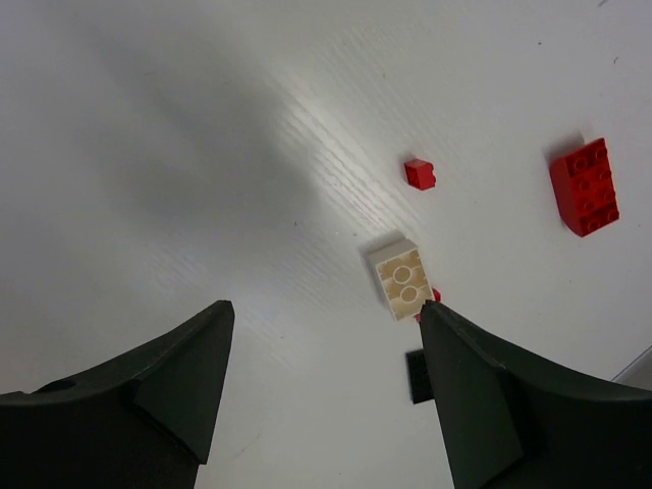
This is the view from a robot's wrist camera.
Estimate how far the spot at pixel column 576, row 227 lies from the spot at pixel column 202, row 147 in the physical scene. Round it. 26 centimeters
Could you work out the distance between the spot at pixel column 178, row 466 and the spot at pixel column 286, row 249? Round it. 18 centimeters
What distance is the spot at pixel column 178, row 466 from the camera at? Round it. 10 centimeters
From the camera, how far is the spot at pixel column 539, row 379? Round it. 8 centimeters
Distance of the spot at pixel column 576, row 227 from camera < 20 centimeters? No
How far is the spot at pixel column 234, row 460 beyond the spot at pixel column 286, row 249 as seen from the camera? Round it. 5 centimeters
Could you check if the spot at pixel column 7, row 265 is closer to the camera than 60 centimeters? Yes
How far away does the spot at pixel column 202, row 147 sit from the point where this was shot? Round it. 24 centimeters
